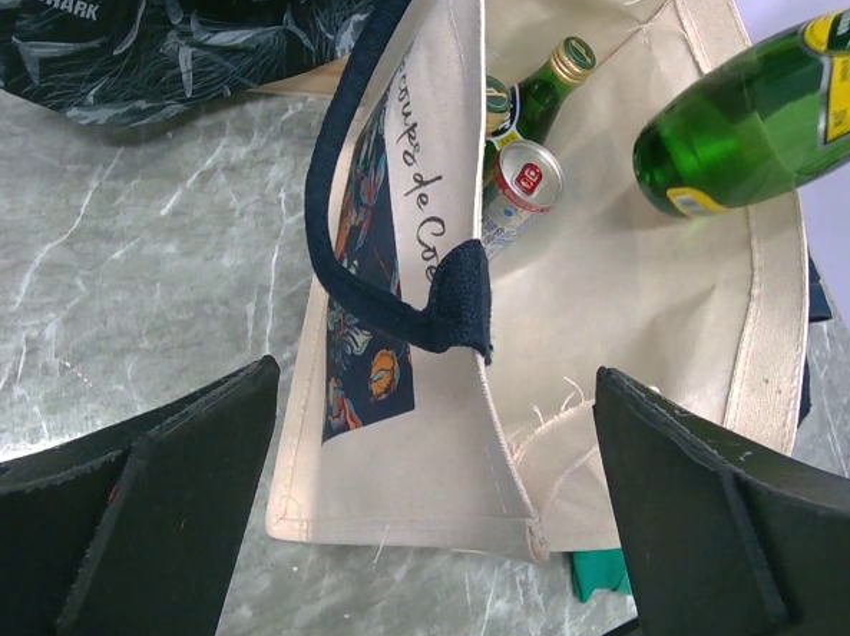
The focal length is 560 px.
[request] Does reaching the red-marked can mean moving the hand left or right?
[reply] right
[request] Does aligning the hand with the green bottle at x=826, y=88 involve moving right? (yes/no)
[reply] Yes
